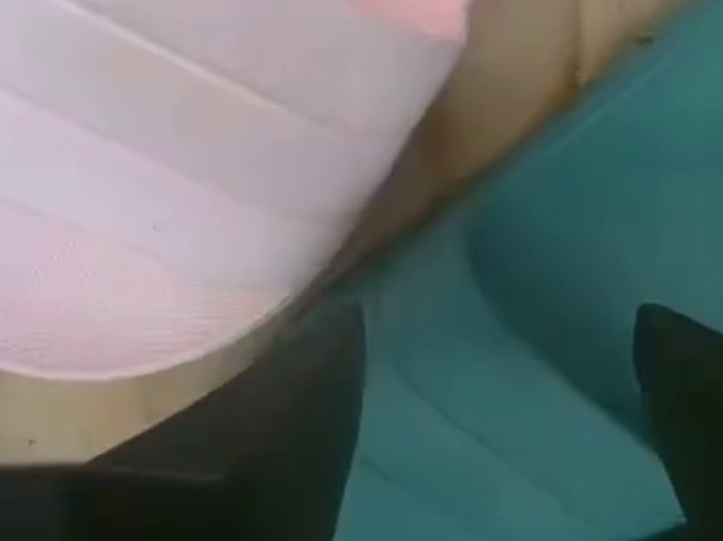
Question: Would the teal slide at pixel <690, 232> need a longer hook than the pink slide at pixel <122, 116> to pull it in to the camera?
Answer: yes

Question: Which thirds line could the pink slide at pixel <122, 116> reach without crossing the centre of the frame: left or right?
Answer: left

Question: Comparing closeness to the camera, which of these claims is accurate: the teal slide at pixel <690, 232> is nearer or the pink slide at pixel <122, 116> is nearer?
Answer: the pink slide is nearer

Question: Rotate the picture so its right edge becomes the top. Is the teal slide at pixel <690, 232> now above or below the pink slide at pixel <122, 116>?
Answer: above

